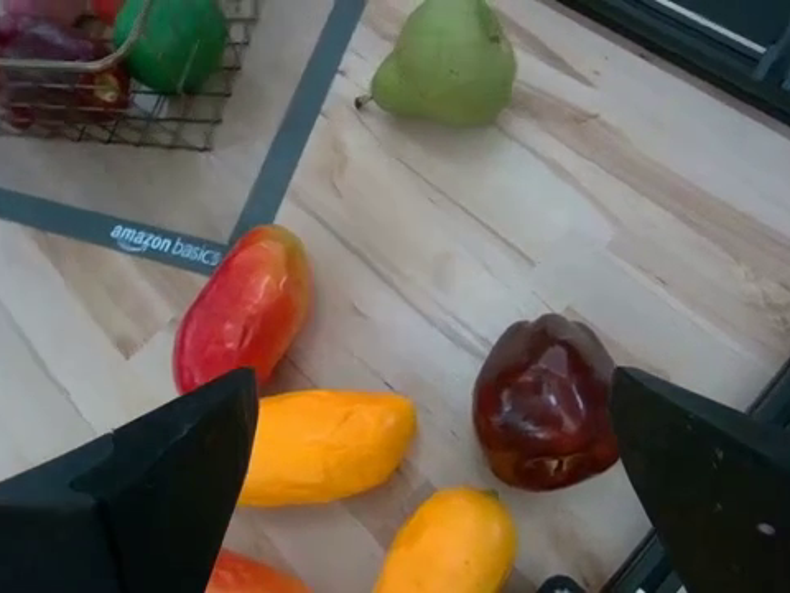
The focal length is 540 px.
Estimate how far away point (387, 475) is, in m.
0.277
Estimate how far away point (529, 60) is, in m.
0.385
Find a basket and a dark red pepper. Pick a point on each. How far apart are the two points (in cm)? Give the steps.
Basket: pixel (35, 98), depth ≈ 39.3 cm
Dark red pepper: pixel (542, 384), depth ≈ 24.3 cm
Gap in the image plane ≈ 37.9 cm
Depth gap = 39.3 - 24.3 = 15.0 cm
Distance = sqrt(gap in the image plane^2 + depth gap^2) = sqrt(37.9^2 + 15.0^2) = 40.8 cm
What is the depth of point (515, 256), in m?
0.337
